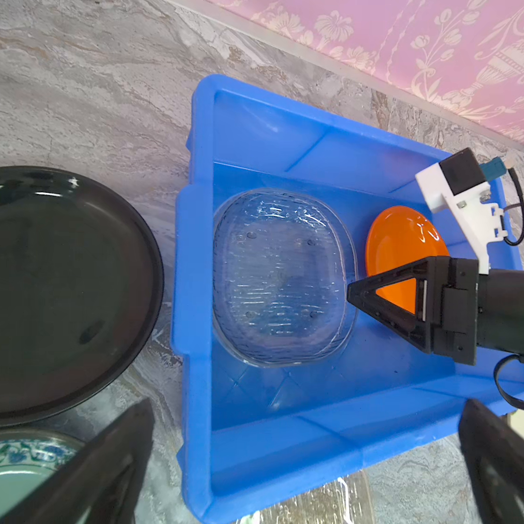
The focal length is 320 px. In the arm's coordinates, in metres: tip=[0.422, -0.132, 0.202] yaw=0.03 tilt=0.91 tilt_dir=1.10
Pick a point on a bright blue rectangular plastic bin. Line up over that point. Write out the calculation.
Bright blue rectangular plastic bin: at (283, 428)
Where the gripper would land: (213, 386)
Gap right in the image: about 0.077 m
Gap up in the image: about -0.039 m
Image right, in the arm's axes = (cos(yaw), sin(yaw)) = (cos(0.03), sin(0.03)) = (1.000, 0.030)
Image up, in the arm's axes = (-sin(yaw), cos(yaw)) = (-0.030, 1.000)
Move = gap right * image right + gap up * image up = 0.077 * (1.000, 0.030) + (-0.039) * (-0.030, 1.000) = (0.078, -0.037) m
Target = tip + move = (0.422, -0.132) + (0.078, -0.037) = (0.500, -0.169) m
Distance to move = sqrt(0.078^2 + (-0.037)^2) = 0.086 m
Lined up before the move (within 0.02 m)? 0.086 >= 0.02, so no
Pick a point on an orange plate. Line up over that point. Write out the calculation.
Orange plate: at (405, 238)
Where the gripper would land: (213, 386)
Gap right in the image: about 0.249 m
Gap up in the image: about 0.134 m
Image right, in the arm's axes = (cos(yaw), sin(yaw)) = (cos(0.03), sin(0.03)) = (1.000, 0.030)
Image up, in the arm's axes = (-sin(yaw), cos(yaw)) = (-0.030, 1.000)
Move = gap right * image right + gap up * image up = 0.249 * (1.000, 0.030) + 0.134 * (-0.030, 1.000) = (0.245, 0.141) m
Target = tip + move = (0.422, -0.132) + (0.245, 0.141) = (0.667, 0.009) m
Distance to move = sqrt(0.245^2 + 0.141^2) = 0.283 m
Lined up before the move (within 0.02 m)? 0.283 >= 0.02, so no
